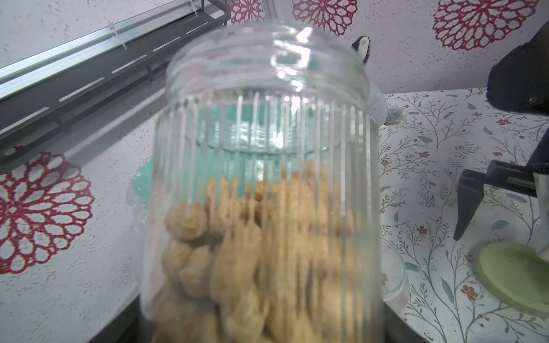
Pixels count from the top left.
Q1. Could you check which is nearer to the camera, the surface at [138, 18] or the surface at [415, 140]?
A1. The surface at [138, 18]

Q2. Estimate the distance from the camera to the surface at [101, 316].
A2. 418 millimetres

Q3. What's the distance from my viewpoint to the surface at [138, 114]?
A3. 424 millimetres

